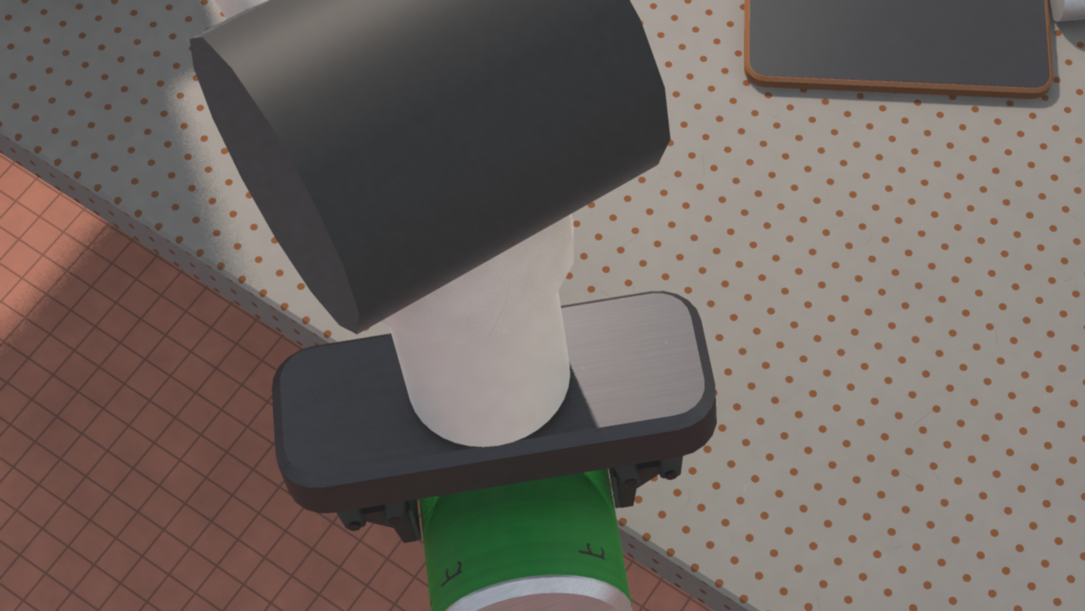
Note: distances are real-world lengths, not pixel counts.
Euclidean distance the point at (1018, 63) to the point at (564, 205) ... 444 mm
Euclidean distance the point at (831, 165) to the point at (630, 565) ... 705 mm
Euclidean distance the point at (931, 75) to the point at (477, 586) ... 373 mm
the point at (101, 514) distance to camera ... 1590 mm
